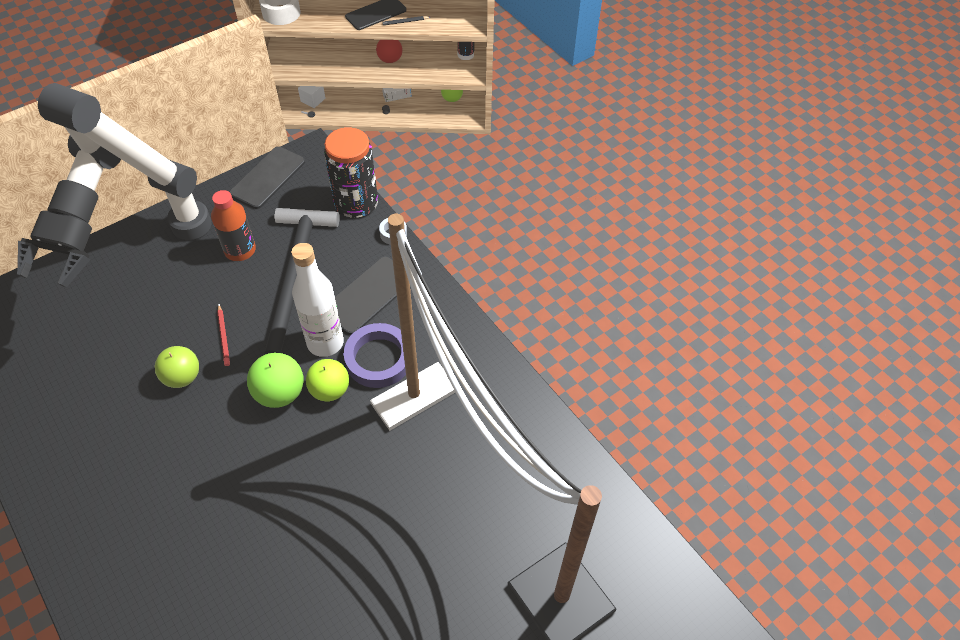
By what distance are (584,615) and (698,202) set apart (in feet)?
5.19

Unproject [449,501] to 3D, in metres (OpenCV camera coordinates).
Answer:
(-0.044, 0.262, 1.239)

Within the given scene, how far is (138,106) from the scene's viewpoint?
166.4 cm

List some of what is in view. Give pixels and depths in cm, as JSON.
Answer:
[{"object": "pencil", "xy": [223, 336], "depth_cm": 138.6}, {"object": "phone", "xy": [267, 177], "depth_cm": 158.8}]

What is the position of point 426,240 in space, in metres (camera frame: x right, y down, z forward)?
(-0.147, -0.219, 2.361)

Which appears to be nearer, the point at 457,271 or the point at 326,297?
the point at 326,297

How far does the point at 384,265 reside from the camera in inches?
58.00

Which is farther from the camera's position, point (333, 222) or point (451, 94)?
point (451, 94)

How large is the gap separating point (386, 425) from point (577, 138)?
1539 millimetres

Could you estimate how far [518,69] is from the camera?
2.77 metres

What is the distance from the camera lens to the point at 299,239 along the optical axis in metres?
1.48

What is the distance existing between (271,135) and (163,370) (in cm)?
79.2

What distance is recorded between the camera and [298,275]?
123.2 cm

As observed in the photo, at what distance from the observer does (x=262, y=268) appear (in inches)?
58.15

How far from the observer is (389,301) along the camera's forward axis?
143.2 cm

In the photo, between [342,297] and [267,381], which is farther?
[342,297]

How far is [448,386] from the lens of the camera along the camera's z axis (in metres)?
1.33

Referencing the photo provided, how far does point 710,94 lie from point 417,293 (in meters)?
1.97
